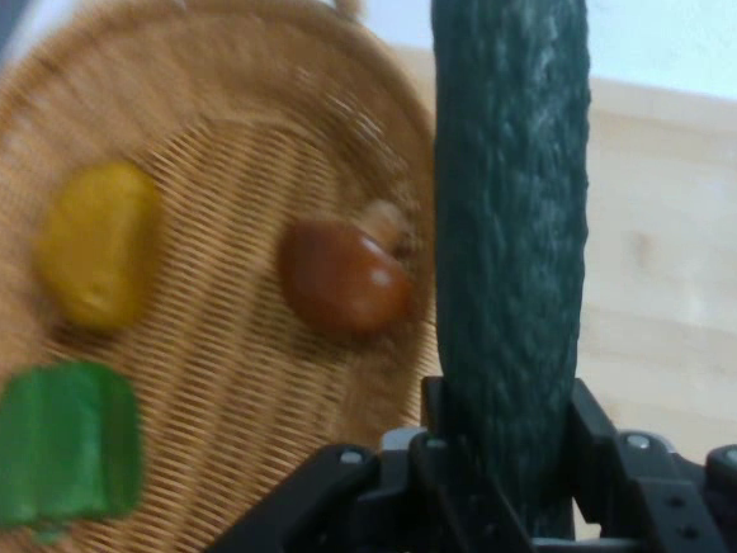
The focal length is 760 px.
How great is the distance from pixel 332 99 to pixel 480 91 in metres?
0.304

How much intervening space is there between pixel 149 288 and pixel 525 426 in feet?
1.021

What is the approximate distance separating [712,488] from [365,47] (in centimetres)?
31.2

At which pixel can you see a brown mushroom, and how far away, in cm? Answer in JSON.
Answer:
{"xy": [344, 274], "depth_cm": 37.1}

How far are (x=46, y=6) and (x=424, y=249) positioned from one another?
0.308 m

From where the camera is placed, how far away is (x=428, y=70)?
18.68 inches

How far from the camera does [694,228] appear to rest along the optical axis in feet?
1.431

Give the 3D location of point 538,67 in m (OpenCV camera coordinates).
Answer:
(0.031, -0.038, 0.138)

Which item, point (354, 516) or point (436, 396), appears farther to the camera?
point (436, 396)

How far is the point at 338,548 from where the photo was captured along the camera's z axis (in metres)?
0.126

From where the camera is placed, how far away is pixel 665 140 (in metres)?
0.450

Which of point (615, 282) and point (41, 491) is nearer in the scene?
point (41, 491)

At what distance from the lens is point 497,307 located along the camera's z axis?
147 millimetres

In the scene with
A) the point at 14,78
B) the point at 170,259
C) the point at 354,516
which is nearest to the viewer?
the point at 354,516

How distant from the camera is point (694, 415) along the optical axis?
1.349 feet

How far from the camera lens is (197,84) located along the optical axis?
450 mm

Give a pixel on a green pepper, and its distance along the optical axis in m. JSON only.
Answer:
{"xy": [58, 444], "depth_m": 0.368}

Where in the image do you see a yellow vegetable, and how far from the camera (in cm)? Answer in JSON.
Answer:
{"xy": [97, 242], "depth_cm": 39.7}

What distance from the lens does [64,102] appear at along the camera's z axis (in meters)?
0.430

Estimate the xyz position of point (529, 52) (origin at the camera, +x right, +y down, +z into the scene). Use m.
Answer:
(0.029, -0.040, 0.138)
